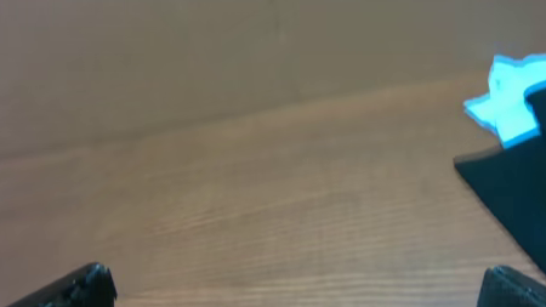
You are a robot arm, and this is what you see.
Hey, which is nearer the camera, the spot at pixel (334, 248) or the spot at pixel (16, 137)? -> The spot at pixel (334, 248), by the look of it.
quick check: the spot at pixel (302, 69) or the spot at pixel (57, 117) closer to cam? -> The spot at pixel (302, 69) is the nearer one.
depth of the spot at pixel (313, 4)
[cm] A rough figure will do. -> Its depth is about 60 cm.
